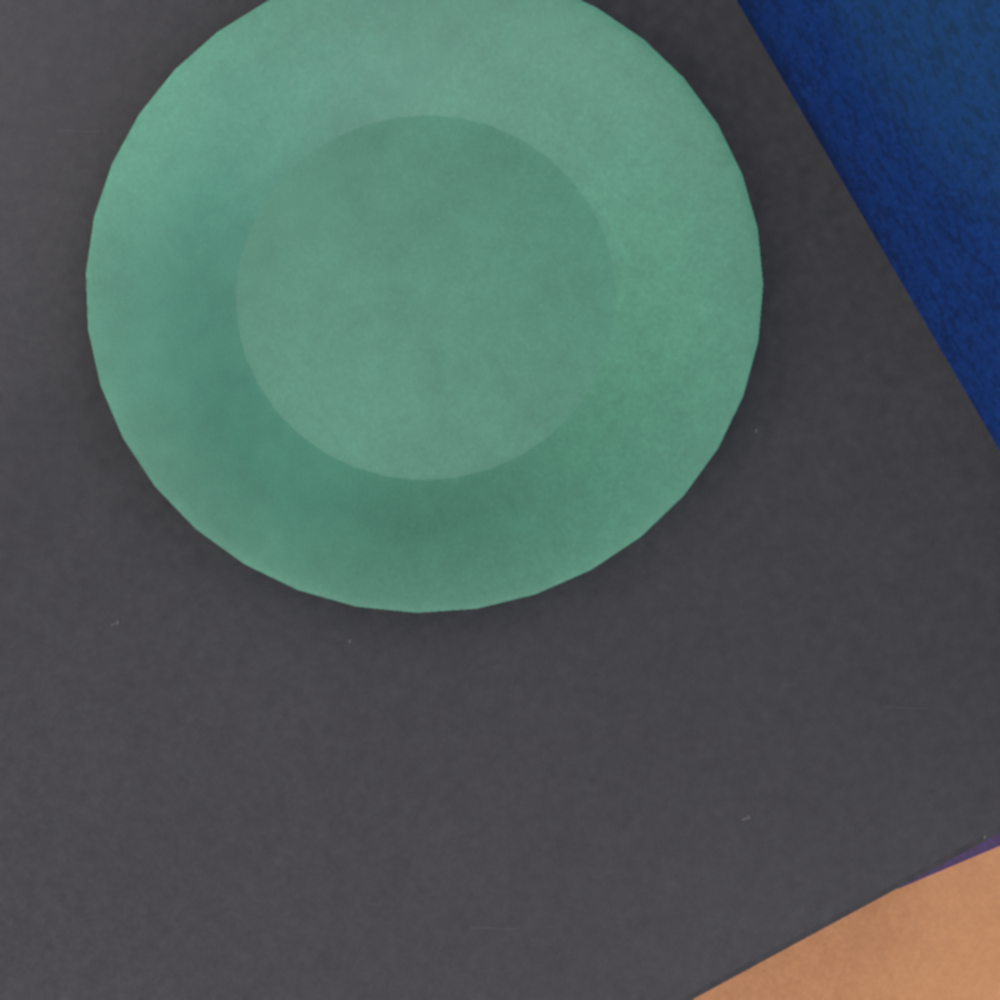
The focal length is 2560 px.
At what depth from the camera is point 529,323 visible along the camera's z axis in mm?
871

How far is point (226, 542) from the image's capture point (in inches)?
32.90

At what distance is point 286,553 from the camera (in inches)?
32.99

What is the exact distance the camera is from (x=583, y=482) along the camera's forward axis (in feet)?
2.793

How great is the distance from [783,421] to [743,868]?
0.497 feet

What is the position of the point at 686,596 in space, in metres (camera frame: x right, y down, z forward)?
(0.062, 0.032, 0.855)

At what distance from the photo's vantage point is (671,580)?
85.6cm

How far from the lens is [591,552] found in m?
0.836

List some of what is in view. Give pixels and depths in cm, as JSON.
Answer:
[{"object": "plate", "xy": [424, 294], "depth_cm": 87.3}]

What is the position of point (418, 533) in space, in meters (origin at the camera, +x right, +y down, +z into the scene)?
(-0.027, 0.011, 0.848)

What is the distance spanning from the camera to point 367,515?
0.851m

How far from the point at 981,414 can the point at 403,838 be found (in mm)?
241

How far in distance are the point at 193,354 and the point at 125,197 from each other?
0.190ft

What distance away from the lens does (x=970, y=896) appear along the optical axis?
1439 millimetres

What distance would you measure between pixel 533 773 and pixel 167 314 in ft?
0.647
